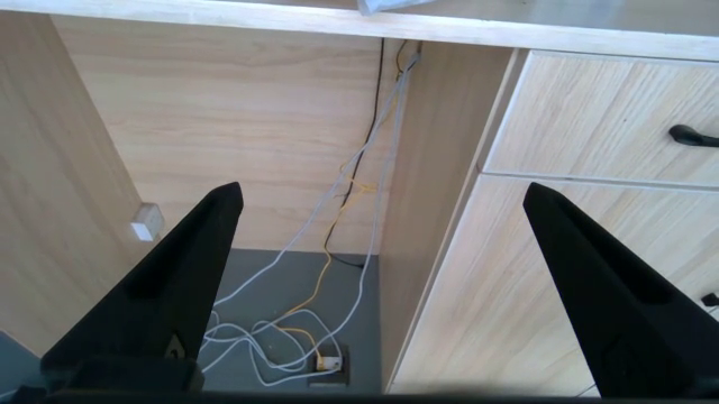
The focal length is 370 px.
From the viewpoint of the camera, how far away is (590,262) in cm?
9.4

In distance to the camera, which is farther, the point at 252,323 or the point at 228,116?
the point at 252,323

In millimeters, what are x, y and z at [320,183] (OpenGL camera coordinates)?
(-119, 76, -1058)

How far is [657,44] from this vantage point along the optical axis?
28.1 centimetres

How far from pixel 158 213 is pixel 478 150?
1.066 metres

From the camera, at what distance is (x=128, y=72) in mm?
826

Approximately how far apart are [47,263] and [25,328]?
5.23 inches

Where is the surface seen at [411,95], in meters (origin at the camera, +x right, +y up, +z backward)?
(0.103, 0.244, -0.793)

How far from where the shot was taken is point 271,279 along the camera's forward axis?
3.955ft

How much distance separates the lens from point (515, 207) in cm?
41.2

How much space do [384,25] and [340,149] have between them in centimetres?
70.7

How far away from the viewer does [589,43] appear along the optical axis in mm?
280

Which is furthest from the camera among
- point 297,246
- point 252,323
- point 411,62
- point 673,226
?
point 297,246

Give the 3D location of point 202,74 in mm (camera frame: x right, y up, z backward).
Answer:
(-358, 305, -828)

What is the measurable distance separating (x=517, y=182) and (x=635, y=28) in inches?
6.20

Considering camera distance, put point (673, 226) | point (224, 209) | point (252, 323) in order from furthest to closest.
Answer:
1. point (252, 323)
2. point (673, 226)
3. point (224, 209)

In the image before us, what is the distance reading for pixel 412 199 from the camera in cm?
71.4

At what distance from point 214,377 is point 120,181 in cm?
59.6

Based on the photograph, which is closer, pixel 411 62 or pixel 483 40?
pixel 483 40

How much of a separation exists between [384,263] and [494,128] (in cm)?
77.5

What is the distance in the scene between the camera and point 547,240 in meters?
0.113

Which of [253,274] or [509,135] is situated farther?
[253,274]

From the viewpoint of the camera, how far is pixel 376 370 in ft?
3.441
